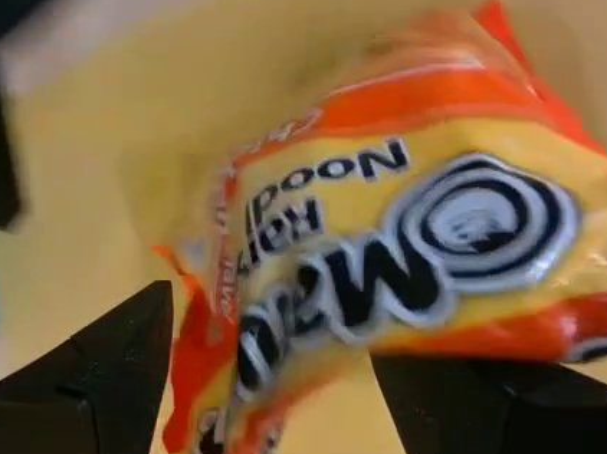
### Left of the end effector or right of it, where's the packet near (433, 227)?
right

